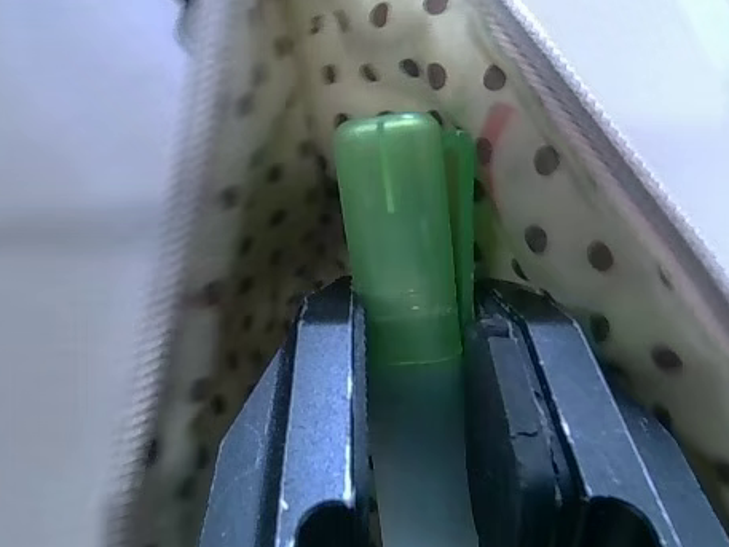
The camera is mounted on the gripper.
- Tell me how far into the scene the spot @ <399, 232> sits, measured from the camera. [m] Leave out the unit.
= 0.086
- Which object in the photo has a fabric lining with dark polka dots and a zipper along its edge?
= An open pouch
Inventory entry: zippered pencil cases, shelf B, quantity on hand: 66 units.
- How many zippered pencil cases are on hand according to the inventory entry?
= The entry lists 66 units on hand.
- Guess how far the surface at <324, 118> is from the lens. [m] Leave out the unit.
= 0.098
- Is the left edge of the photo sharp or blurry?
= Blurry
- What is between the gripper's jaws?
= A green-capped marker or pen
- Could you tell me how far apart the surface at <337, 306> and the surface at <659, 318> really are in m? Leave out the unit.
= 0.039
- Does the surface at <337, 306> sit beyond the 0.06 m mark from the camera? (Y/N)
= Y
